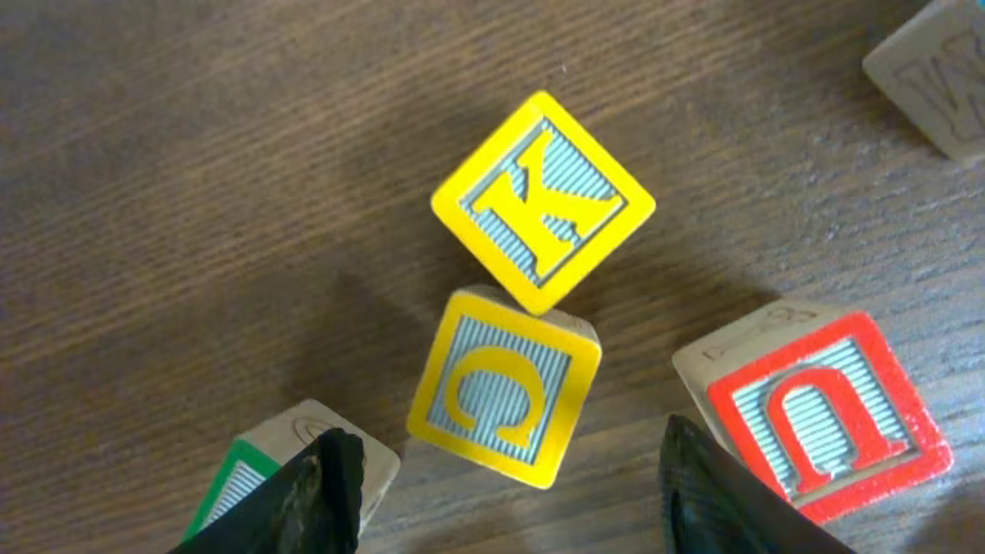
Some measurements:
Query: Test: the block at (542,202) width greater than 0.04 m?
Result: no
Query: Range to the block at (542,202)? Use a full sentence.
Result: From the lens, the block at (542,202) is about 0.091 m away.
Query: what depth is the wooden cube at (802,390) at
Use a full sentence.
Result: The estimated depth of the wooden cube at (802,390) from the camera is 0.086 m.
